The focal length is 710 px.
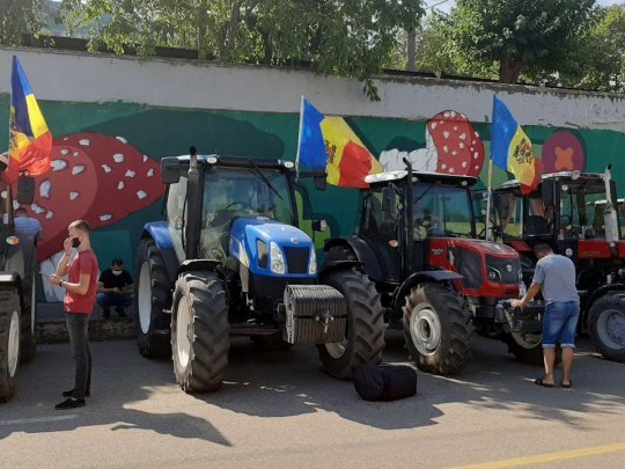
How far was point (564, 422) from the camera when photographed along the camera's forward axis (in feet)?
20.0

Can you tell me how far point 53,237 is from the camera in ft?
39.0

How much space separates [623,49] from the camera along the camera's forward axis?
37606 millimetres

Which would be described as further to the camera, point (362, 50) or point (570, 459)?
point (362, 50)

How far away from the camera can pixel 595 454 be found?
5182 millimetres

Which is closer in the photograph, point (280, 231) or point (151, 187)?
point (280, 231)

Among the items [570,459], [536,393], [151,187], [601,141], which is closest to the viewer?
[570,459]

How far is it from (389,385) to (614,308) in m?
3.98

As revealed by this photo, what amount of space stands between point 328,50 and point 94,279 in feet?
25.7

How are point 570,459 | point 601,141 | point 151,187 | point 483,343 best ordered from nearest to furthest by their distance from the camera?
point 570,459 < point 483,343 < point 151,187 < point 601,141

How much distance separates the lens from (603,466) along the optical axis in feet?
16.1

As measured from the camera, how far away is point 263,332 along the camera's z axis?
7.31 metres

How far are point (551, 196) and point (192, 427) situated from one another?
21.4ft

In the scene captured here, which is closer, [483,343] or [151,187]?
[483,343]

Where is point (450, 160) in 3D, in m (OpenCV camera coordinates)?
(2.91, -1.56, 15.08)

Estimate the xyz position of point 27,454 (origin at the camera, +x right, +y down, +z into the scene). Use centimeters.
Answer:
(-202, 156, 501)

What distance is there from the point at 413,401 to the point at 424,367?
132cm

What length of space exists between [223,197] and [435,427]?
3.63 metres

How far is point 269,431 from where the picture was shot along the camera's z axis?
18.7 ft

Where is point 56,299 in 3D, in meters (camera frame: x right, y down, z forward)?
(-4.33, 1.09, 11.95)

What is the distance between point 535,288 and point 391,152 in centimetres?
727

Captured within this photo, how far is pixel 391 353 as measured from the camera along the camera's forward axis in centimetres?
941

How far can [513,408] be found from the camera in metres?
6.62
